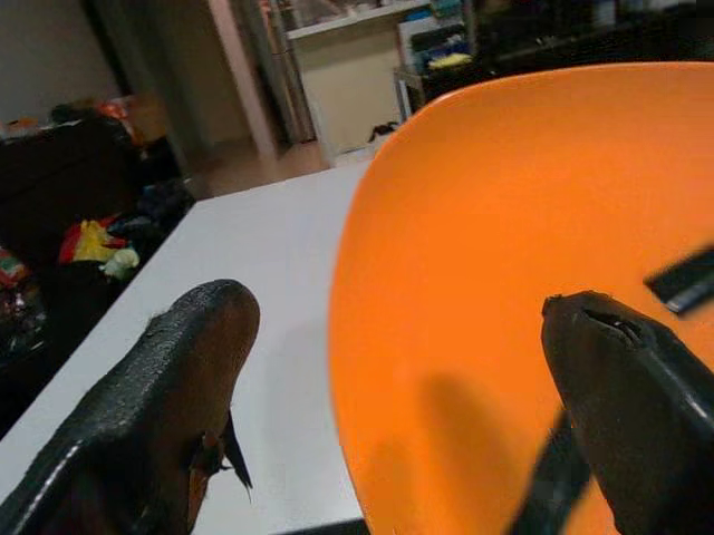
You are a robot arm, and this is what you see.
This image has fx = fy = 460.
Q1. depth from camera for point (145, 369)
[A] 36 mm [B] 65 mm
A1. [B]

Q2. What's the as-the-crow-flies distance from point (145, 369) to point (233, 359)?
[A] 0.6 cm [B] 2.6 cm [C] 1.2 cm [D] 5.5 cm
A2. [B]

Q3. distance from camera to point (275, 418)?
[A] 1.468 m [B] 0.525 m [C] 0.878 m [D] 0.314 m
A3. [D]

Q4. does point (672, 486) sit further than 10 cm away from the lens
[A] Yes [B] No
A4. [B]

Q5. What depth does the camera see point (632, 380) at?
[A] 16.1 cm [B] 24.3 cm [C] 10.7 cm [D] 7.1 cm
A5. [D]

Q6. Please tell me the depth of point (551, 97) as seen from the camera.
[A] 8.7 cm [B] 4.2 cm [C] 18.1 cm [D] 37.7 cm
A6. [C]

